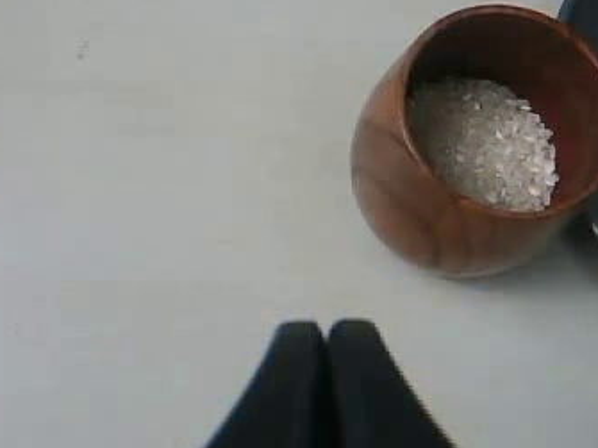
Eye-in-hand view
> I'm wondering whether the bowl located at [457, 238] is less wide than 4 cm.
No.
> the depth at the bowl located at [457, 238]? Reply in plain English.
The bowl located at [457, 238] is at a depth of 25.3 cm.
